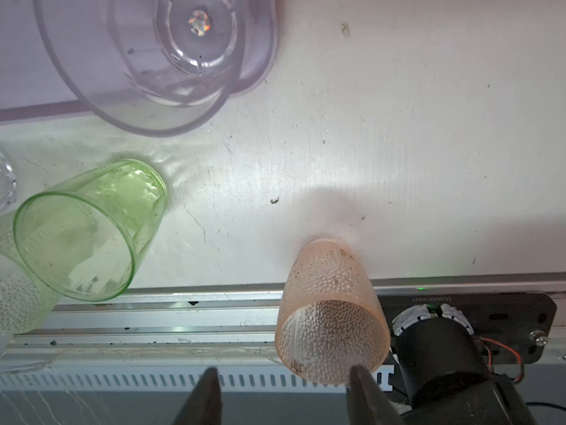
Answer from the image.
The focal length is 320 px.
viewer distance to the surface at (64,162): 254 millimetres
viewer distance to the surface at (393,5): 192 millimetres
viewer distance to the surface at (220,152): 241 millimetres
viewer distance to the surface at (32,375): 369 millimetres
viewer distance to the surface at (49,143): 247 millimetres
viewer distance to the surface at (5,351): 356 millimetres
